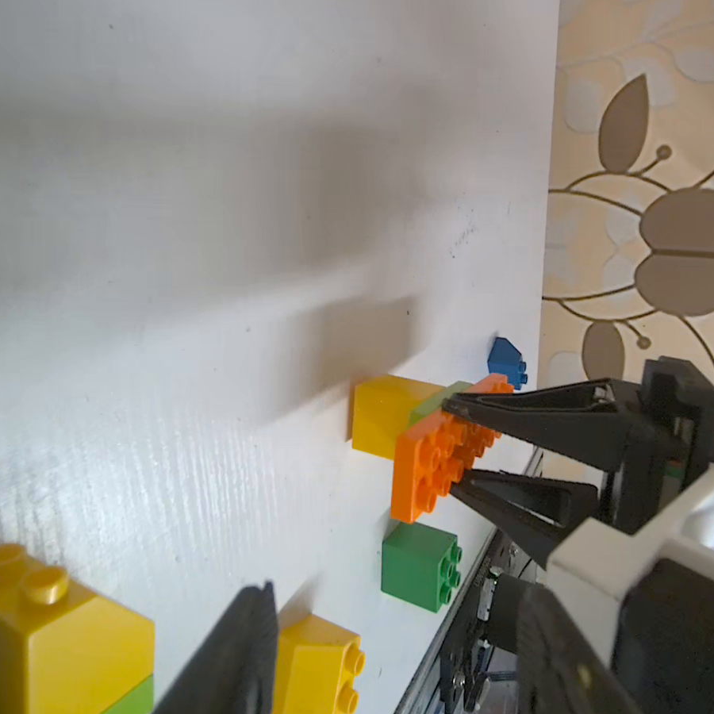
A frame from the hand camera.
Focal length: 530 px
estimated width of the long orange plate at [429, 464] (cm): 5
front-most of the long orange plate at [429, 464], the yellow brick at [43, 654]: yellow brick
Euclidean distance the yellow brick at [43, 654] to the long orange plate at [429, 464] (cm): 16
